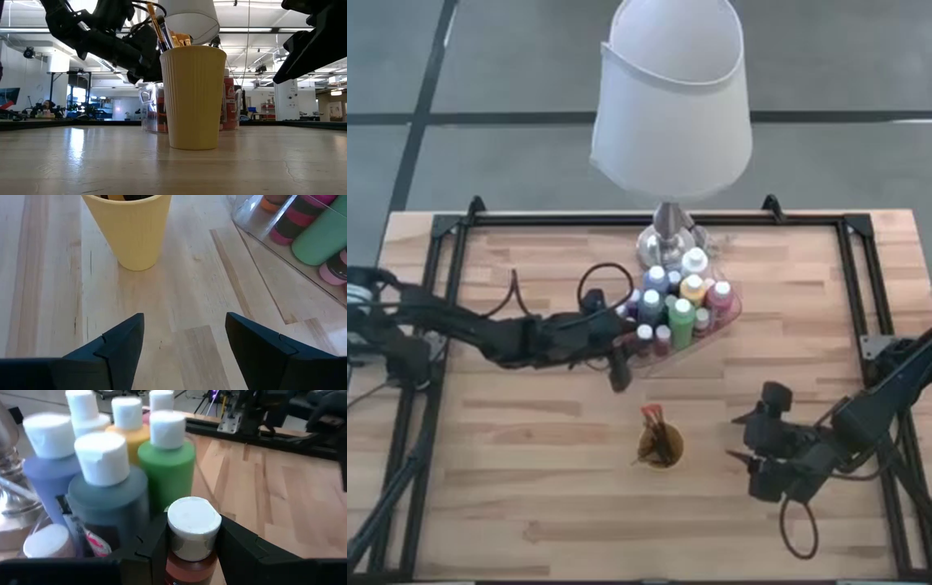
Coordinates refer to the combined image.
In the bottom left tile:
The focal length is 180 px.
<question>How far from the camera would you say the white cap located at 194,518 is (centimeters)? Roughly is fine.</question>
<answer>about 9 cm</answer>
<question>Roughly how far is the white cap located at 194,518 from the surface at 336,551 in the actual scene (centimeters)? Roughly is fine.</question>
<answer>about 27 cm</answer>
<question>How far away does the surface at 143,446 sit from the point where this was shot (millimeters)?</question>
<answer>about 149 mm</answer>
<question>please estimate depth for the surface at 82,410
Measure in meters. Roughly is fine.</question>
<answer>about 0.18 m</answer>
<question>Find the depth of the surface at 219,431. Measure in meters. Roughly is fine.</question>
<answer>about 0.50 m</answer>
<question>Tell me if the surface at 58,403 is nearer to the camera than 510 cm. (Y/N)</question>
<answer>Y</answer>
